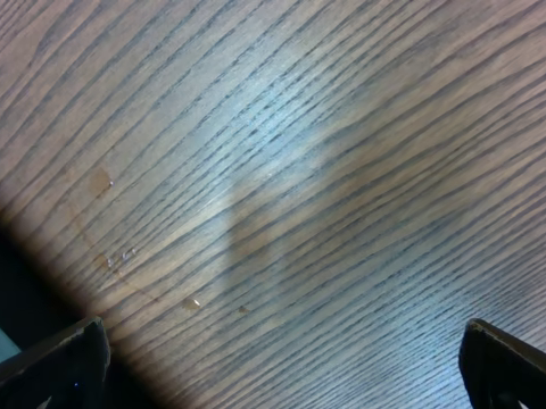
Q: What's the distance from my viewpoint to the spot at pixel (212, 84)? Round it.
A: 17 centimeters or so.
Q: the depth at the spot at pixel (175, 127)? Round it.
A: The camera is 18 centimeters from the spot at pixel (175, 127).
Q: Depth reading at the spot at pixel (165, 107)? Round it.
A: Looks like 18 centimeters.
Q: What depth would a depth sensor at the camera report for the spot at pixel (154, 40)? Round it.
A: 17 centimeters, roughly.
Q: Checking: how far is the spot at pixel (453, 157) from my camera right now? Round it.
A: Estimated at 17 centimeters.
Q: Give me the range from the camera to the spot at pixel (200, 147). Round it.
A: About 18 centimeters from the camera.
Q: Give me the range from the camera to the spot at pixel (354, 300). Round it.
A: Close to 18 centimeters.
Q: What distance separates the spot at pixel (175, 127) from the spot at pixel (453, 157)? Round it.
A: About 13 centimeters, straight-line.
